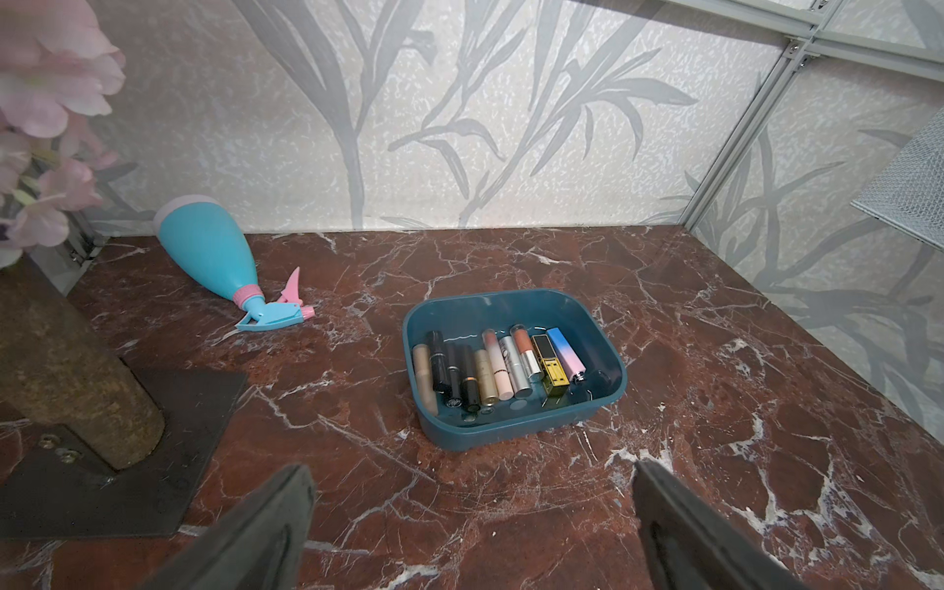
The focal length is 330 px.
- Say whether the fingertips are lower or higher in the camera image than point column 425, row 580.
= higher
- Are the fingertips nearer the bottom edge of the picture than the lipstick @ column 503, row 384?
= yes
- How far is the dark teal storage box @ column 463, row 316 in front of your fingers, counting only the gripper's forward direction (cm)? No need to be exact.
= 31
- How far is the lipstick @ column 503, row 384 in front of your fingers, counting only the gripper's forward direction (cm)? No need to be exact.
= 24
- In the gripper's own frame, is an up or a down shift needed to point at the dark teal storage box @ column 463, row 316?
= down
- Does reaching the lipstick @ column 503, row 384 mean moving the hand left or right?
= right
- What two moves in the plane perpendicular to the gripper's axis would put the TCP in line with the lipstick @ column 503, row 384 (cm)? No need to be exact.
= 4 right and 18 down
